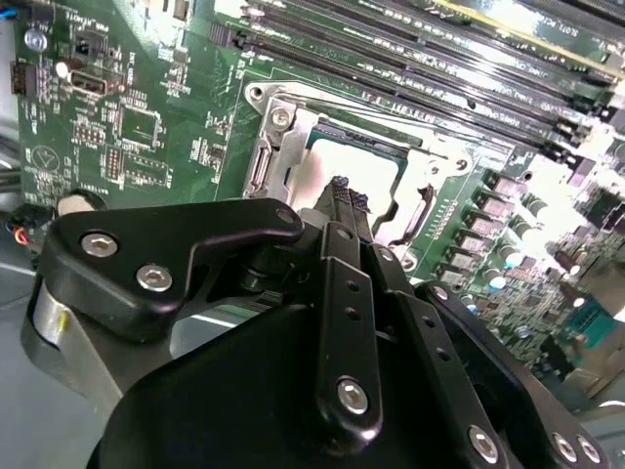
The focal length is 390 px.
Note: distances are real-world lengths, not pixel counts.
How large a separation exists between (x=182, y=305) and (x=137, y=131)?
0.405 ft

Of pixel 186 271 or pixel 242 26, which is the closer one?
pixel 186 271

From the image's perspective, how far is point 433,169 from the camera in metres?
0.169

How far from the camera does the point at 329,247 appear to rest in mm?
108

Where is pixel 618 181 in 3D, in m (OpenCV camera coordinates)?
(0.140, -0.023, 0.174)

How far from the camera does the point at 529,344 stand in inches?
8.85

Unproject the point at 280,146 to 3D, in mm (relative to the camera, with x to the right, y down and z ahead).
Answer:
(-13, -37, 165)

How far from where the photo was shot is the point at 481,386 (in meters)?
0.099

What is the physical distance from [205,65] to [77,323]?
119 mm

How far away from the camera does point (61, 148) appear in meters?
0.172

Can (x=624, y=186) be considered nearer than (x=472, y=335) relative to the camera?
No

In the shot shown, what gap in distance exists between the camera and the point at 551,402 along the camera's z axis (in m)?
0.089

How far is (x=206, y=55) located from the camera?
0.152 meters

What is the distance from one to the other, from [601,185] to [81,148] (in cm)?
23.6

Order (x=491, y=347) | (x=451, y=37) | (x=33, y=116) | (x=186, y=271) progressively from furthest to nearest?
(x=33, y=116)
(x=451, y=37)
(x=491, y=347)
(x=186, y=271)

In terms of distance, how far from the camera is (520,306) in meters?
0.211

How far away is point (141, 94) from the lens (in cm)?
16.0

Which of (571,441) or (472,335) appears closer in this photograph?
(571,441)

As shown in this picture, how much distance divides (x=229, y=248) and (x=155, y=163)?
0.330 feet

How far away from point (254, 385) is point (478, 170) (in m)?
0.147

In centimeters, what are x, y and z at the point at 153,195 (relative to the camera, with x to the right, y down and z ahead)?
(-7.4, -1.7, 18.3)

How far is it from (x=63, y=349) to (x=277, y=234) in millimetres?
54

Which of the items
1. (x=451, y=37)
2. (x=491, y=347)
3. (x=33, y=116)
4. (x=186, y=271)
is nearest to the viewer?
(x=186, y=271)
